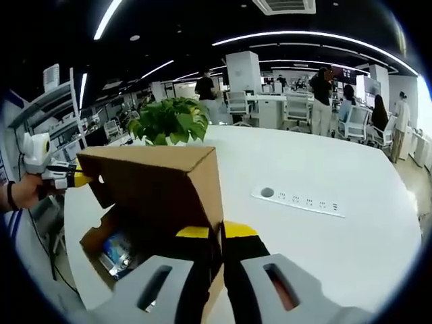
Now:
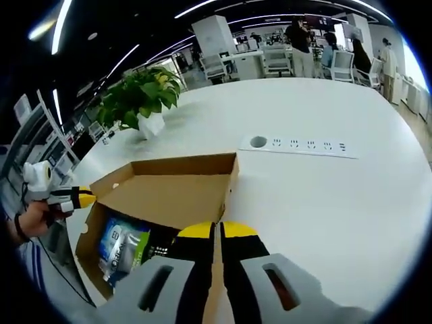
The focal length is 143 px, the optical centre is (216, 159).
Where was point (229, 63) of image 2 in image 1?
[252, 102]
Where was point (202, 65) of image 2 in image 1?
[227, 98]
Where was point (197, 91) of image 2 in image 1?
[221, 128]
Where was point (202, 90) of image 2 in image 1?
[226, 128]
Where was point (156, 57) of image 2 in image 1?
[185, 77]
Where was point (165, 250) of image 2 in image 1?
hidden
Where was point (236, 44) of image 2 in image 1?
[262, 84]
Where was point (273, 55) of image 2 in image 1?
[295, 103]
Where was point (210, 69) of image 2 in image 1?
[233, 105]
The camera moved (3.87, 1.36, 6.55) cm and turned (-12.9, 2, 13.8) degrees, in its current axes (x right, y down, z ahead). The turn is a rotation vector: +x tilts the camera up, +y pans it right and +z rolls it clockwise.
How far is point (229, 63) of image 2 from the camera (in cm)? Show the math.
Same point in image 1: (252, 102)
Lens distortion: too large to triangulate
Estimated depth: about 262.6 cm
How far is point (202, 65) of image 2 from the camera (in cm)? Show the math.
Same point in image 1: (227, 98)
Lens distortion: too large to triangulate
Estimated depth: about 268.2 cm
